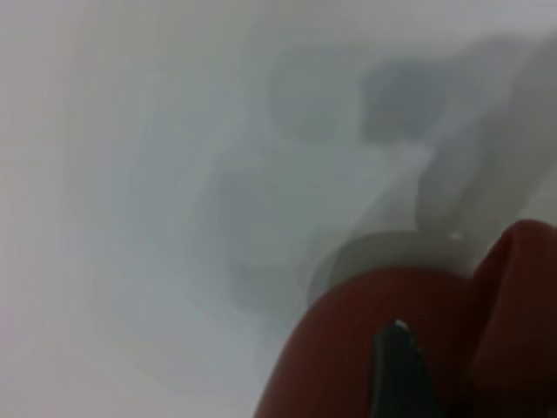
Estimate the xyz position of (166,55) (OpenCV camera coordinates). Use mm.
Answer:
(-32, -47, 159)

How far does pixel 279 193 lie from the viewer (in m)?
0.171

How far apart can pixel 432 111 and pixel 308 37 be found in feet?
0.123

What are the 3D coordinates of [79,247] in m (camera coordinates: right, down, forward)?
(-0.085, 0.015, 0.233)

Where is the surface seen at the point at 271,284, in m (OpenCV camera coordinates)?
(-0.001, 0.026, 0.197)

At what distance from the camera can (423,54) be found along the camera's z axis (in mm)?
129

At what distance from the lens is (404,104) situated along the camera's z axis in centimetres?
13.8

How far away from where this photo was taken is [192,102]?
0.164 meters

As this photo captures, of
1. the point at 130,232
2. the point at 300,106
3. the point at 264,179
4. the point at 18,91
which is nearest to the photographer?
the point at 300,106

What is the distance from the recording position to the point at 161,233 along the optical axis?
0.206 metres

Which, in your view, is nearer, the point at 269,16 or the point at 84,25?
the point at 269,16

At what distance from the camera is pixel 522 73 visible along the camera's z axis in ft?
0.404

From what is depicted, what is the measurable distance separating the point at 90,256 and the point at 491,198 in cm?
16.6

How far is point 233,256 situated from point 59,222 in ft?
0.272

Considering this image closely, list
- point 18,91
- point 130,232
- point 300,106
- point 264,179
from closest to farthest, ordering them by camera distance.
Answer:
1. point 300,106
2. point 264,179
3. point 18,91
4. point 130,232

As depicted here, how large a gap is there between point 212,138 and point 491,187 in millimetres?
84

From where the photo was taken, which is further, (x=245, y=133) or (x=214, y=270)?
(x=214, y=270)

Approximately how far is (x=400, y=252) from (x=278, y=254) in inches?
1.72

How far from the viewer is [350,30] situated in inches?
5.24

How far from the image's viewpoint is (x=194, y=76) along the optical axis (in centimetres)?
15.9

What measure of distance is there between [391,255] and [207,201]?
66 mm

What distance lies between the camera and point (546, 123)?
0.127m
